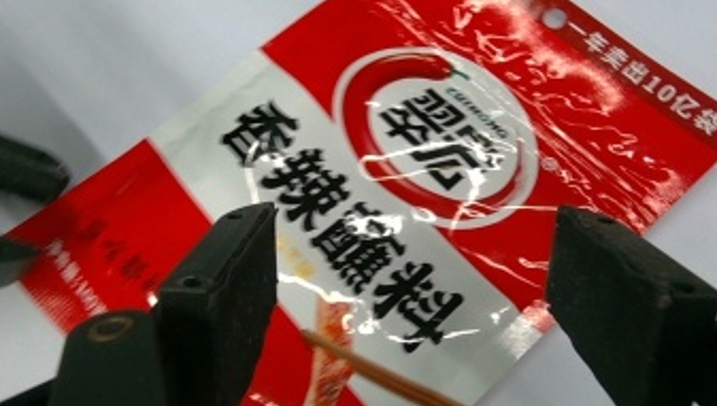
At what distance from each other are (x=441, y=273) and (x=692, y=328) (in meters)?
0.097

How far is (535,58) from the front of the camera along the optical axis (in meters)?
0.181

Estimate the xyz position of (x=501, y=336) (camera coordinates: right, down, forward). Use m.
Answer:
(0.048, 0.045, 0.153)

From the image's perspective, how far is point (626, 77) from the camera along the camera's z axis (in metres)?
0.171

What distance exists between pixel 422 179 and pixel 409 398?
7.6cm

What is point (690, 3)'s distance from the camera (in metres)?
0.191

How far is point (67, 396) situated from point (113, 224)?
12.5 cm

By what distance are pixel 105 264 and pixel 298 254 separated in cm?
6.8

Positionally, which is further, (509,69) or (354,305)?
(509,69)

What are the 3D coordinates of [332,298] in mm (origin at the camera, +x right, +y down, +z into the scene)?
(-8, 32, 154)

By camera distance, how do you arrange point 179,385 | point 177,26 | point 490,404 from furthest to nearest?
point 177,26 → point 490,404 → point 179,385

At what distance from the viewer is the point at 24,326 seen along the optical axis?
17.3 cm

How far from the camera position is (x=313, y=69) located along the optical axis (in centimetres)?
18.9

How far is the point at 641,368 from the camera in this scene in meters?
0.069

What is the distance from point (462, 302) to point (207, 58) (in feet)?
0.480

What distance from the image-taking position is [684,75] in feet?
0.599

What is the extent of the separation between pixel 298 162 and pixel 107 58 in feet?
0.349

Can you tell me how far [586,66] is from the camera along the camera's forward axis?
17.6 centimetres

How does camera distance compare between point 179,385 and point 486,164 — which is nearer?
point 179,385

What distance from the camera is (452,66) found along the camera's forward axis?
18.6 centimetres

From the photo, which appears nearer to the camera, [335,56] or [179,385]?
[179,385]

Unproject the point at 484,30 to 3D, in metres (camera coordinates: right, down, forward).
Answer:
(0.052, -0.071, 0.188)

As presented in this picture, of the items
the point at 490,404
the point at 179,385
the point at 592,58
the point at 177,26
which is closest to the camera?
the point at 179,385
